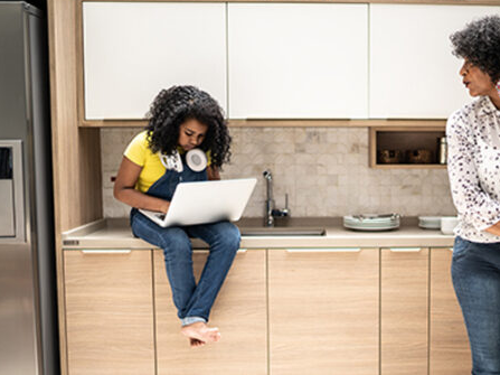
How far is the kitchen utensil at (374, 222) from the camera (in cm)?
262.5
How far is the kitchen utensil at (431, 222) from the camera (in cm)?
272.3
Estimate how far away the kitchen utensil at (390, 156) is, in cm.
283.6
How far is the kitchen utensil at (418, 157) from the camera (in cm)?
285.0
